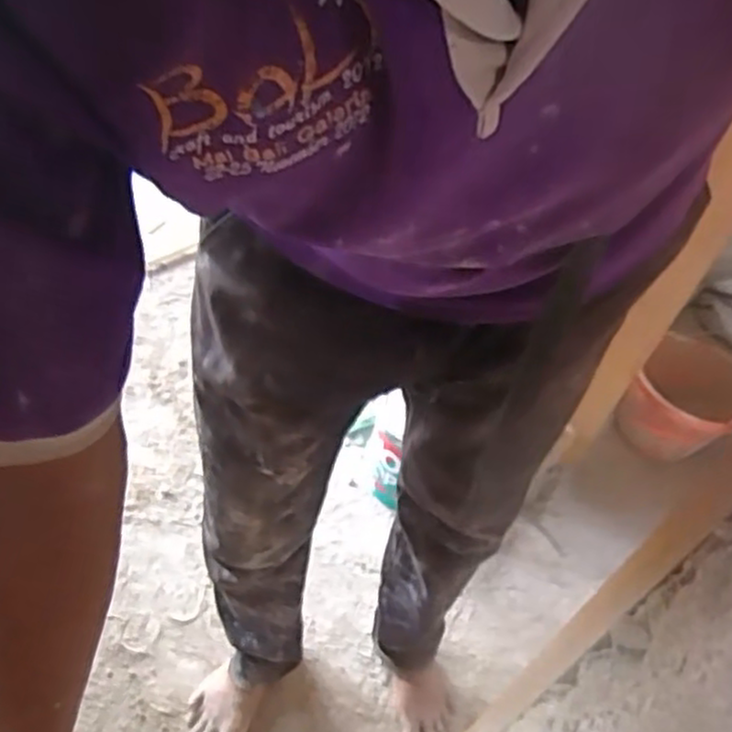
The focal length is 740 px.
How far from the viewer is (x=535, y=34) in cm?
23.9

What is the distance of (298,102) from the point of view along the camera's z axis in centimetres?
26.6

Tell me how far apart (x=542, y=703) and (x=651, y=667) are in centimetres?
14.2

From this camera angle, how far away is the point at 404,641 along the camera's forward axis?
93.8 cm

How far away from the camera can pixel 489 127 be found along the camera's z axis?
275 mm

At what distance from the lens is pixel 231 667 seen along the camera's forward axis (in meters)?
1.026

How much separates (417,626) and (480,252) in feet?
2.204

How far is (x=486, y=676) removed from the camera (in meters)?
1.086

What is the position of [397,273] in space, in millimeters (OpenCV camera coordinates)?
(15, -54, 485)

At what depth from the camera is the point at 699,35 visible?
28.0 cm

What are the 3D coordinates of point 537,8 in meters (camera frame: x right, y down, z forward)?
(0.045, -0.098, 0.235)

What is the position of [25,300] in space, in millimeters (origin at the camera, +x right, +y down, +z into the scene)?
(-120, -23, 247)

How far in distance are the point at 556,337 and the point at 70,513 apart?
322mm

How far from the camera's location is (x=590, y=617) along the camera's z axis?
39.5cm

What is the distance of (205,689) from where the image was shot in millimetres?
1003
